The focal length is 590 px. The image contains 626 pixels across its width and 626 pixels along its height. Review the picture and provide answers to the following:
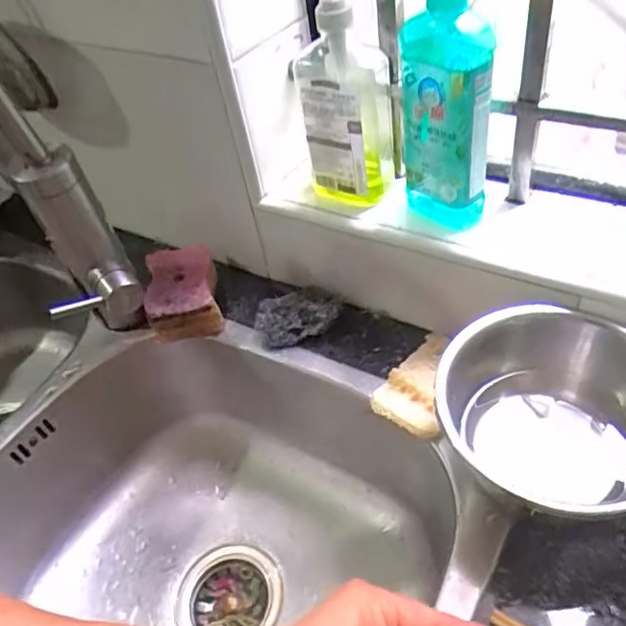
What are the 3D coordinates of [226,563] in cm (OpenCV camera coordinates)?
(-9.2, 26.7, 64.2)

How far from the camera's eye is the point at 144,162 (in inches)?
29.87

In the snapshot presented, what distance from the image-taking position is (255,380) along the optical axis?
2.110 feet

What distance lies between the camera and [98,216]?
0.579 meters

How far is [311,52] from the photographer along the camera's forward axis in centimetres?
53.2

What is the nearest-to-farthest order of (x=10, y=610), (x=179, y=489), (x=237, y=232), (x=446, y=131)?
(x=10, y=610), (x=446, y=131), (x=179, y=489), (x=237, y=232)

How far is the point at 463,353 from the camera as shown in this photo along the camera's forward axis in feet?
1.637

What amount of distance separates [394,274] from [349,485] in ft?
0.782

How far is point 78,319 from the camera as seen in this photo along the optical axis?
82.3cm

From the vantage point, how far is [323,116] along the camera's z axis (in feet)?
1.756

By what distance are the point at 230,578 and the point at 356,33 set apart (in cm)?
55.9

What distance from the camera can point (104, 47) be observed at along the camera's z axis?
1.783 ft

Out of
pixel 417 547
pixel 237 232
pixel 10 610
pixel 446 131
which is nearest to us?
pixel 10 610

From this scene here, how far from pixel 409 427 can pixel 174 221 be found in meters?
0.516

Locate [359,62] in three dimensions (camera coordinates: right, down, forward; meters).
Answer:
(0.042, -0.230, 0.536)

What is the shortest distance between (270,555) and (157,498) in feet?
0.483

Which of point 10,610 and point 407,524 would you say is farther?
point 407,524

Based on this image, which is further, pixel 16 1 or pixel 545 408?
pixel 16 1

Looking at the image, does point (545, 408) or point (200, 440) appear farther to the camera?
point (200, 440)

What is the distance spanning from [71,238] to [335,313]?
0.853 feet

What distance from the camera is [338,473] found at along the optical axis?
2.149 feet

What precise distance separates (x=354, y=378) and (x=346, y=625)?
11.15 inches

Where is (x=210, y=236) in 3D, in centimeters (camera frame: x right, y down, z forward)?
(-15.2, -11.4, 87.8)
